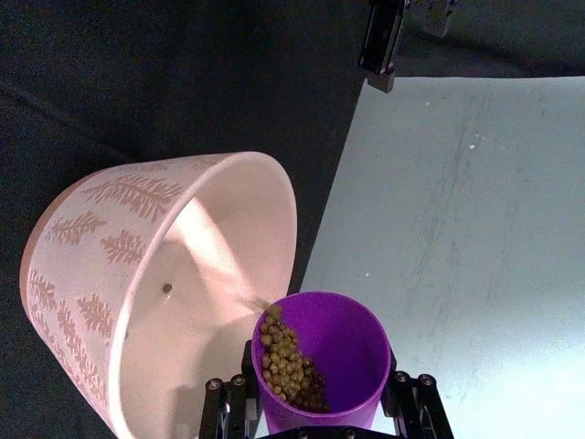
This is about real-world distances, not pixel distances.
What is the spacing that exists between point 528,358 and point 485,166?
0.371 meters

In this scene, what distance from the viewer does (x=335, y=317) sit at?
163 millimetres

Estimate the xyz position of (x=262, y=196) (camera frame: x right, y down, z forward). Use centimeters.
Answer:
(-1.6, -1.3, 19.6)

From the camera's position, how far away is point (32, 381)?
168 millimetres

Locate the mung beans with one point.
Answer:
(289, 364)

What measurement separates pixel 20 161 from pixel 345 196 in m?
0.712

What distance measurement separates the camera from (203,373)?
0.641 ft

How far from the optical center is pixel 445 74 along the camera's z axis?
0.707 meters

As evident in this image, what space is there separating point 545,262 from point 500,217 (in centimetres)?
11.2

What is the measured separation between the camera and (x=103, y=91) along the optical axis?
0.163m

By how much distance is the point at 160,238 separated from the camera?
0.109 metres

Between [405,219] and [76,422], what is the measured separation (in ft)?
2.219

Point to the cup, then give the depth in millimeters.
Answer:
(340, 341), 165 millimeters

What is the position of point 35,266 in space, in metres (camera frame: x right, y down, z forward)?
(-0.100, 0.018, 0.139)

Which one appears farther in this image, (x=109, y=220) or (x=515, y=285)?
(x=515, y=285)

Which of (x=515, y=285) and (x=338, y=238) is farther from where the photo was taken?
(x=338, y=238)

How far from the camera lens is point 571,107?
71.4 cm

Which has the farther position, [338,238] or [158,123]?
[338,238]

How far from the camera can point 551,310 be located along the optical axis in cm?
64.7
